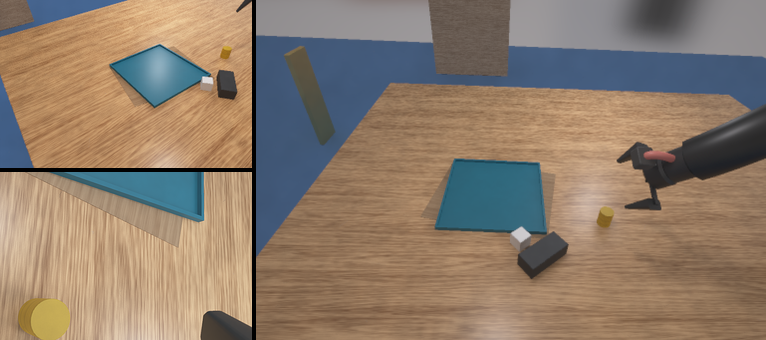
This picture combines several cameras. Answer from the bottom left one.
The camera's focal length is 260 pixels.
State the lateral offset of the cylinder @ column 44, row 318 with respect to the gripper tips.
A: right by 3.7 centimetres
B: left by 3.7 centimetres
B
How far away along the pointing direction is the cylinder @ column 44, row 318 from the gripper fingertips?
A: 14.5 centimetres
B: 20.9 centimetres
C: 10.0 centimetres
C
